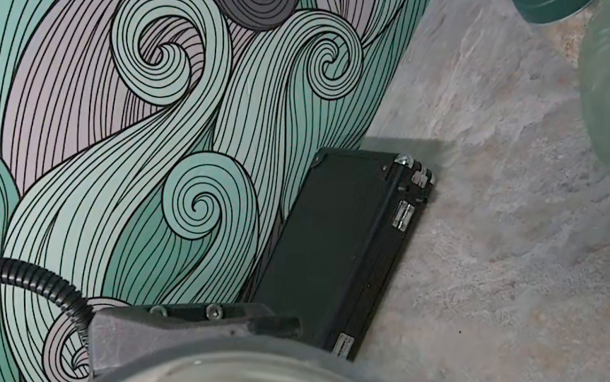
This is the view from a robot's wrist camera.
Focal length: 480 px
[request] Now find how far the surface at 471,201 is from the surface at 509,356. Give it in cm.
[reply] 17.0 cm
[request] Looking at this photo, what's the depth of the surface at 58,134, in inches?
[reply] 23.6 in
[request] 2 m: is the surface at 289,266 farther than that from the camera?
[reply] no
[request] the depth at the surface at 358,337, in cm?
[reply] 60.1 cm
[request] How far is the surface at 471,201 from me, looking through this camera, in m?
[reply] 0.578 m
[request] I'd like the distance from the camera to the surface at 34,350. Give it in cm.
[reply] 61.2 cm
